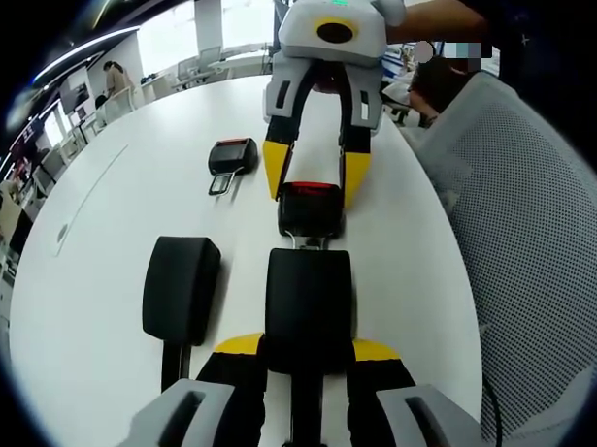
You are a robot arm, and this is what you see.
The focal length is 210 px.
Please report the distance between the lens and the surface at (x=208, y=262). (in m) 0.131 m.
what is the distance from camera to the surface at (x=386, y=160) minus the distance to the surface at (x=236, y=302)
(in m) 0.101 m.
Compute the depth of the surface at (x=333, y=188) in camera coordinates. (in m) 0.170 m.
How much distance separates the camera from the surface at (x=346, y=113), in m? 0.156 m.
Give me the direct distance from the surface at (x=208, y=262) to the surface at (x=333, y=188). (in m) 0.114 m.
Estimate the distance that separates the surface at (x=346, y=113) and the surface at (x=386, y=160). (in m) 0.110 m.
